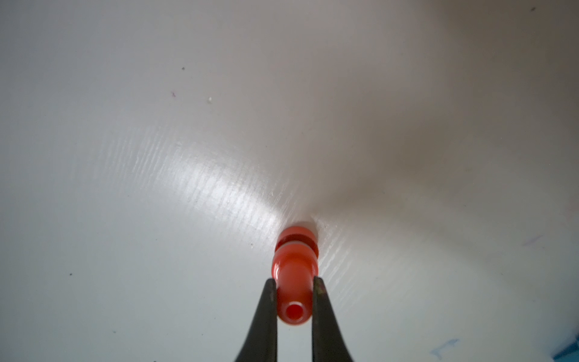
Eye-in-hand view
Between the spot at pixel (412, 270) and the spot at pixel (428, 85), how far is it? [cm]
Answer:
10.6 cm
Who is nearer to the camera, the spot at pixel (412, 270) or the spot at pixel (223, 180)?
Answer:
the spot at pixel (223, 180)
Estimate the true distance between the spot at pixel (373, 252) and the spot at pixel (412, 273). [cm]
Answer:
3.2 cm
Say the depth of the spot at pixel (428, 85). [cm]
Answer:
10.0 cm
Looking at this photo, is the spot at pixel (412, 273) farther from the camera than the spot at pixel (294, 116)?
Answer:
yes
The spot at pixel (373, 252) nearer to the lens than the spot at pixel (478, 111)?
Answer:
no
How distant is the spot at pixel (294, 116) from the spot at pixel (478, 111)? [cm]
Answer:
9.5 cm
